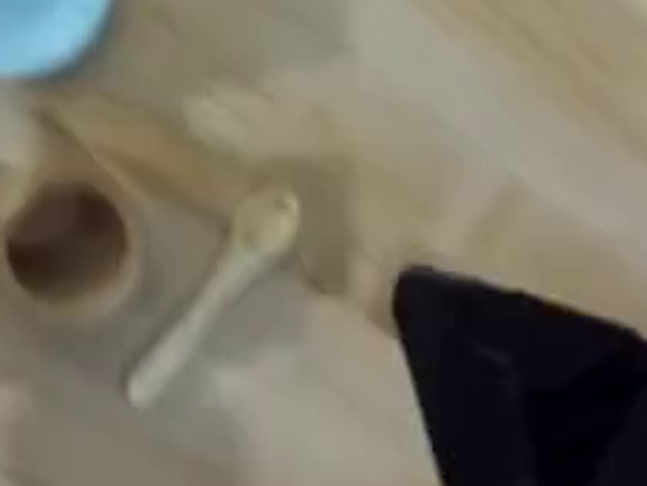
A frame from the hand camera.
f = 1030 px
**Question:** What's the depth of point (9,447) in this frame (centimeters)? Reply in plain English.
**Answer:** The depth is 41.8 cm.

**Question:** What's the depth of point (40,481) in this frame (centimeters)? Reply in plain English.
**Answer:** Approximately 42.5 cm.

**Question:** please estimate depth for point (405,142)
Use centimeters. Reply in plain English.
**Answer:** 45.8 cm from the camera.

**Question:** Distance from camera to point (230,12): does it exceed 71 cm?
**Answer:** No.

